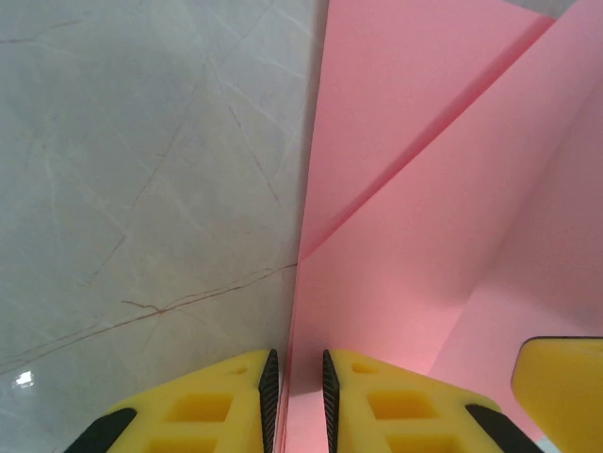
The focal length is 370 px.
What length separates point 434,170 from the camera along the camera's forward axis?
0.090 metres

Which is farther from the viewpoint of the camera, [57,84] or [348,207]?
[348,207]

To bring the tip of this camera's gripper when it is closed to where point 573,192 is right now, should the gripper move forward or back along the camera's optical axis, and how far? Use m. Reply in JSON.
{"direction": "forward", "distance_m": 0.021}

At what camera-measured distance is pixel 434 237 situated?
0.095 metres

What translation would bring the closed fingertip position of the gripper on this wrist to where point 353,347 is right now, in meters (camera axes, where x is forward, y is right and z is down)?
(0.004, 0.014, -0.004)

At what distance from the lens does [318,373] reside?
0.097 m

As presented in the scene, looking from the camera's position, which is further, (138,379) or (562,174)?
(562,174)

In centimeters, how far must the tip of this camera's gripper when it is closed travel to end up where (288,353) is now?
0.4

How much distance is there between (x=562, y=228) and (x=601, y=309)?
0.031 meters

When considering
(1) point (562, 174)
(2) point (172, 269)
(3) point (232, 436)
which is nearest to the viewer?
(3) point (232, 436)

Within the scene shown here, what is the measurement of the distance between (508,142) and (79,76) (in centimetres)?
9.8

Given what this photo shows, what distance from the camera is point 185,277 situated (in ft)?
0.258

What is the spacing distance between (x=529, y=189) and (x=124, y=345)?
11.1 centimetres

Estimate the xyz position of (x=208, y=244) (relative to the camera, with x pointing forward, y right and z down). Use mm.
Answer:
(79, -19, 4)

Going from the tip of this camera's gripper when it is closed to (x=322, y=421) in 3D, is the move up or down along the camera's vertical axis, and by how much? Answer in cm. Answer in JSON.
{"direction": "down", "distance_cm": 1.8}

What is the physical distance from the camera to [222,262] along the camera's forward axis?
0.081 meters

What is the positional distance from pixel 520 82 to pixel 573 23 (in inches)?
0.81

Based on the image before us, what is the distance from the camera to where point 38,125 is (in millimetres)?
62

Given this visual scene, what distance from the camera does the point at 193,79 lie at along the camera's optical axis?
2.72 inches

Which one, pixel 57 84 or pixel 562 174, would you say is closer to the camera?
pixel 57 84

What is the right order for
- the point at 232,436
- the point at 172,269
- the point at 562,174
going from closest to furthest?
the point at 232,436
the point at 172,269
the point at 562,174

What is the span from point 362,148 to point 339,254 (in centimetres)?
2.5

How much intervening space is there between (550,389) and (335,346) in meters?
0.048

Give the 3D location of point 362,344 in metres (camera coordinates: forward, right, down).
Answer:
(0.098, 0.017, 0.031)

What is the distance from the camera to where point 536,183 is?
104mm

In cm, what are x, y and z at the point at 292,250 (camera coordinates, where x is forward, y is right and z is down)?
(8.7, -0.1, 0.5)

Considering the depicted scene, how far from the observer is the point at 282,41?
0.074 metres
